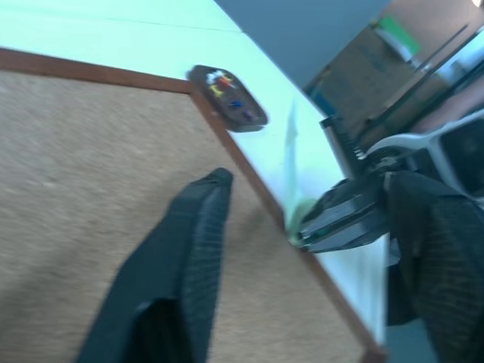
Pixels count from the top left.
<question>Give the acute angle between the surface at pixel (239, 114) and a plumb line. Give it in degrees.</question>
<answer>87</answer>
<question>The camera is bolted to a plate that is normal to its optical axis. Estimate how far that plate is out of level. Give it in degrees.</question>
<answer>61</answer>
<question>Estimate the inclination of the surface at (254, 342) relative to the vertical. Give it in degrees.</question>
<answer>89</answer>
